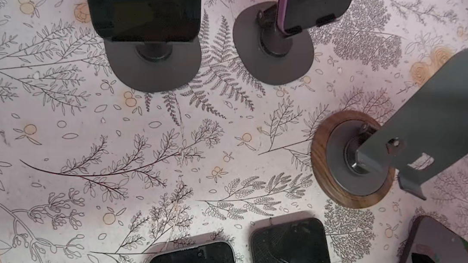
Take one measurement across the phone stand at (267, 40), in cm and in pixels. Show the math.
True span: about 8.6 cm
Opposite edges: (240, 13), (302, 76)
Span in pixels = sqrt((302 - 240)^2 + (76 - 13)^2) = 88 px
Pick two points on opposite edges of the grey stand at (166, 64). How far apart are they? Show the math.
True span: about 7.7 cm
Opposite edges: (110, 66), (200, 64)
Span in pixels = sqrt((200 - 110)^2 + (66 - 64)^2) = 90 px
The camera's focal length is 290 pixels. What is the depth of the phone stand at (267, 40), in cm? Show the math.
Depth = focal length * true span / span in pixels = 290 * 8.6 / 88 = 28.3 cm
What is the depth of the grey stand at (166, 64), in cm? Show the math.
Depth = focal length * true span / span in pixels = 290 * 7.7 / 90 = 24.8 cm
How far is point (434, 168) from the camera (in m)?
0.229
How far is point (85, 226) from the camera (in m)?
0.230
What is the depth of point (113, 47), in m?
0.255
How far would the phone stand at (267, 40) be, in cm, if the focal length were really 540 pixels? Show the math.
Depth = focal length * true span / span in pixels = 540 * 8.6 / 88 = 52.8 cm
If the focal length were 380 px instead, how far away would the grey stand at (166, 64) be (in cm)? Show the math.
Depth = focal length * true span / span in pixels = 380 * 7.7 / 90 = 32.5 cm
